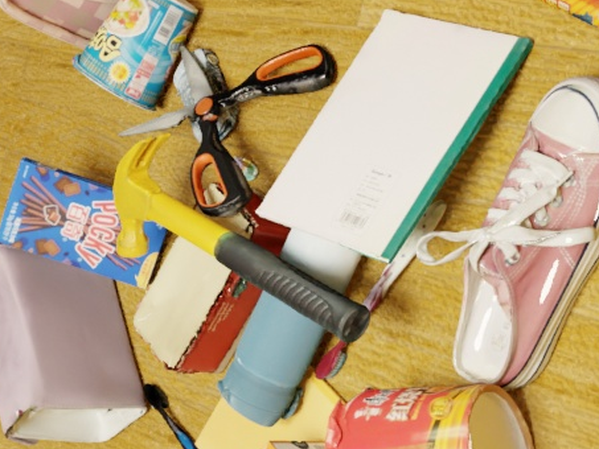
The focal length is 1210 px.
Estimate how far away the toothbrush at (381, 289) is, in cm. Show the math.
Edge pixels: (444, 202), (319, 378)
Physical size across the view ~ 17.8 cm
Size in the image = sqrt((444 - 319)**2 + (378 - 202)**2) = 216 px
Depth = focal length * physical size / size in the image = 1210 * 17.8 / 216 = 99.7 cm
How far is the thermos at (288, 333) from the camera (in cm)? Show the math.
Edge pixels: (330, 240), (249, 420)
Physical size across the view ~ 16.6 cm
Size in the image = sqrt((330 - 249)**2 + (420 - 240)**2) = 197 px
Depth = focal length * physical size / size in the image = 1210 * 16.6 / 197 = 102.0 cm
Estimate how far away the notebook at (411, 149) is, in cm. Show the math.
Edge pixels: (461, 24), (322, 238)
Physical size across the view ~ 20.1 cm
Size in the image = sqrt((461 - 322)**2 + (238 - 24)**2) = 255 px
Depth = focal length * physical size / size in the image = 1210 * 20.1 / 255 = 95.4 cm
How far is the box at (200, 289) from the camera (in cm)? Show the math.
Edge pixels: (264, 220), (190, 373)
Physical size across the view ~ 15.5 cm
Size in the image = sqrt((264 - 190)**2 + (373 - 220)**2) = 170 px
Depth = focal length * physical size / size in the image = 1210 * 15.5 / 170 = 110.3 cm
